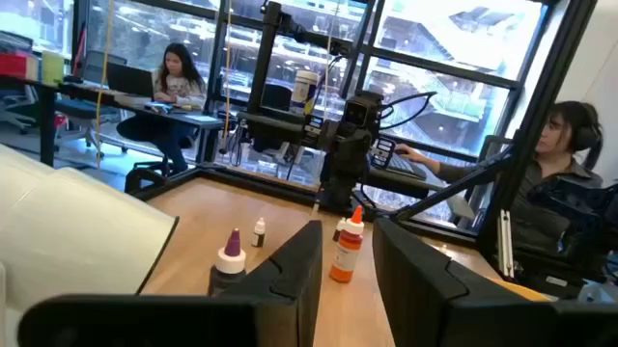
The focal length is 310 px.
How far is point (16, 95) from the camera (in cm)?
329.1
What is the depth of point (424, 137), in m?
3.454
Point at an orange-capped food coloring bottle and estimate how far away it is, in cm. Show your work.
Location: (351, 237)
Endpoints: (338, 280), (360, 206)
Size in pixels = sqrt((360 - 338)^2 + (280 - 206)^2) = 77 px
True size ≈ 12.0 cm
Depth = focal length * true size / size in pixels = 310 * 12.0 / 77 = 48.3 cm
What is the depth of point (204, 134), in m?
2.509
